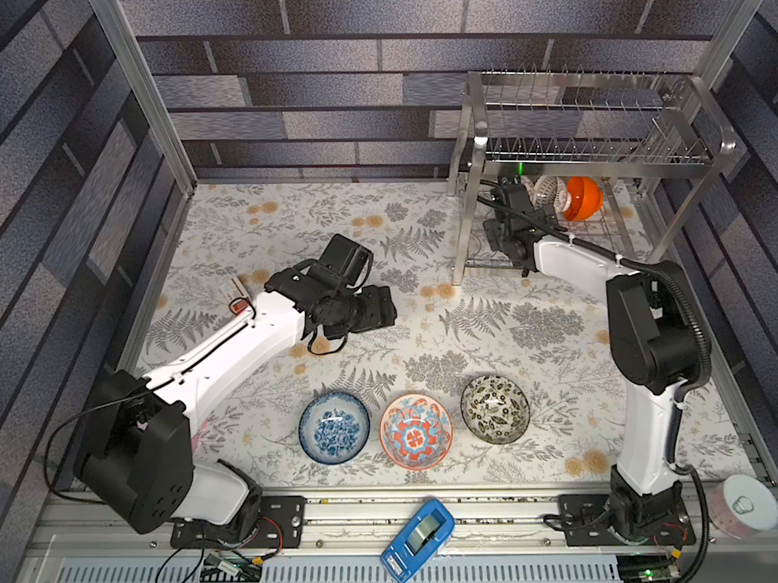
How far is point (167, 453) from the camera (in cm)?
41.4
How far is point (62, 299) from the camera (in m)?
0.800
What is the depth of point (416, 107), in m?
1.104
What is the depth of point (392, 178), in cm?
127.1
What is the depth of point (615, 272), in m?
0.590
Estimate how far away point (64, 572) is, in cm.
71.8
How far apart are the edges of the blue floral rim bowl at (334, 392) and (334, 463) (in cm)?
11.5
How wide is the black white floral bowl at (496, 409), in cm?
11.4
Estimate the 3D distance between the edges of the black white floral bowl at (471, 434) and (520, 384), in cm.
12.2
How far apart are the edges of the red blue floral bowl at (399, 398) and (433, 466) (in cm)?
12.2
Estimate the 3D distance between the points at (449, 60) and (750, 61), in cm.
57.3
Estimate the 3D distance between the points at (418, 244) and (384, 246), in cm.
8.1
